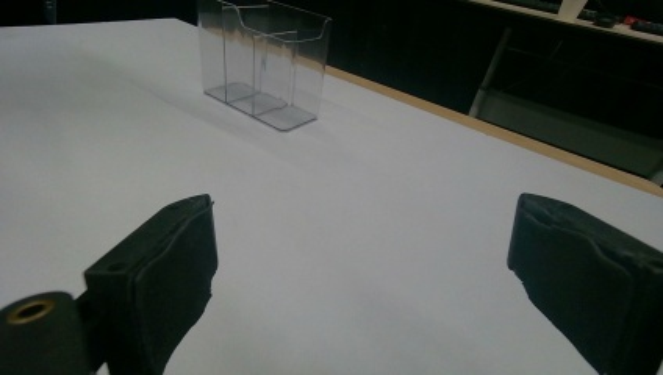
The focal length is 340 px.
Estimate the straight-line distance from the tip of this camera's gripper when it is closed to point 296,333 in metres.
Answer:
0.09

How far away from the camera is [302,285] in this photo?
0.19 m

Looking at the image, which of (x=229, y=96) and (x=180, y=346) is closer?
(x=180, y=346)

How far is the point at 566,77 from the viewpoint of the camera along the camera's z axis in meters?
1.47

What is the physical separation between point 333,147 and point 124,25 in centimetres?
44.9

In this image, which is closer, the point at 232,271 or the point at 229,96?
the point at 232,271

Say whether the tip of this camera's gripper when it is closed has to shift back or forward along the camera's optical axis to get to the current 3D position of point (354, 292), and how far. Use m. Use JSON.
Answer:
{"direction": "forward", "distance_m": 0.082}

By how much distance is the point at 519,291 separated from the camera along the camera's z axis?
215 mm

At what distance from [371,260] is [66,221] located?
18.8 centimetres

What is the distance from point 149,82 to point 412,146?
304 millimetres

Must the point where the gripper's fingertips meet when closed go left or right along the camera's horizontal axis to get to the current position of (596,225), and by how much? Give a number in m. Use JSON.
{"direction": "right", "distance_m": 0.045}

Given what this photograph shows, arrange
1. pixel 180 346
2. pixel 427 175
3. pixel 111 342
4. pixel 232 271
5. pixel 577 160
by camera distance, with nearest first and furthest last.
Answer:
pixel 111 342 < pixel 180 346 < pixel 232 271 < pixel 427 175 < pixel 577 160

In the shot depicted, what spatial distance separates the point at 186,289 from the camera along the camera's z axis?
7.4 cm

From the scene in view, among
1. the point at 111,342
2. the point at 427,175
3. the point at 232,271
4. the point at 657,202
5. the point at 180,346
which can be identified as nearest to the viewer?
the point at 111,342

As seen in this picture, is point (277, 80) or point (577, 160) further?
point (577, 160)

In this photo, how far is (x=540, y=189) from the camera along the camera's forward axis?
32.3cm

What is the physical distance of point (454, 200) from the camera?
0.942 feet

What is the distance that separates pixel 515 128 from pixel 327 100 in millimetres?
1523

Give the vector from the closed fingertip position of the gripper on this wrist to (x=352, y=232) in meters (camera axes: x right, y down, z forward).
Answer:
(0.006, 0.025, 0.124)

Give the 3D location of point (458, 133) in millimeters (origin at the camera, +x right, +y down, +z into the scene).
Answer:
(153, -64, 405)

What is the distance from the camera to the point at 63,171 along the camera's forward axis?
9.42 inches

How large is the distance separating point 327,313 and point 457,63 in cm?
164.2

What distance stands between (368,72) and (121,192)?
1.69 meters

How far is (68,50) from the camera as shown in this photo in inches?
16.47

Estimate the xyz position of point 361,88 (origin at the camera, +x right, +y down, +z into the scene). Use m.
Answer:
(0.044, -0.141, 0.485)

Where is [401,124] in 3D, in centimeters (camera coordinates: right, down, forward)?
(8.2, -7.4, 39.9)

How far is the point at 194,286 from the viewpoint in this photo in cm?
7.8
